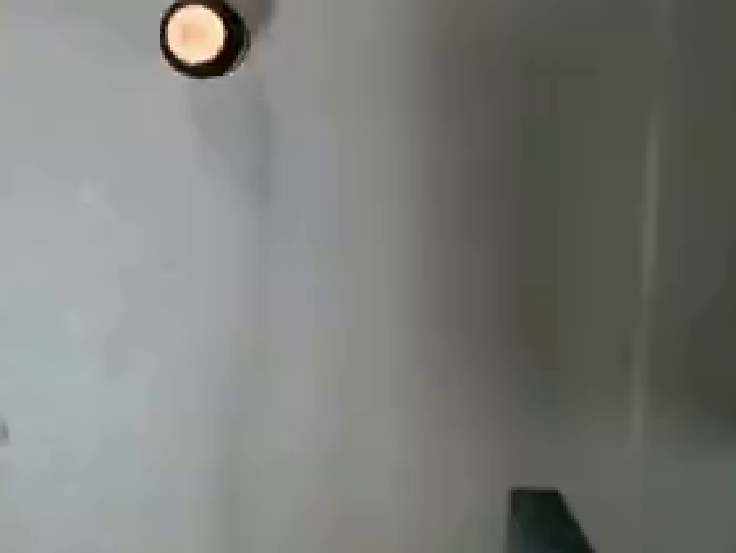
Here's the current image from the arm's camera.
Let me check the distance from the surface at (19, 27) to the surface at (323, 475).
Answer: 327 millimetres.
What's the distance from my viewpoint to the surface at (684, 192)?
Answer: 622 millimetres.
How far is the surface at (360, 93) away from the surface at (512, 467)?
Answer: 247 millimetres.
What's the camera's distance to the surface at (17, 77)?
Answer: 577 millimetres.
What's the camera's distance to the surface at (360, 93)?
Answer: 596 millimetres.
What's the distance from my viewpoint to the surface at (323, 475)?
Answer: 639 millimetres.
What is the depth value of the surface at (700, 27)?
Answer: 604 millimetres.
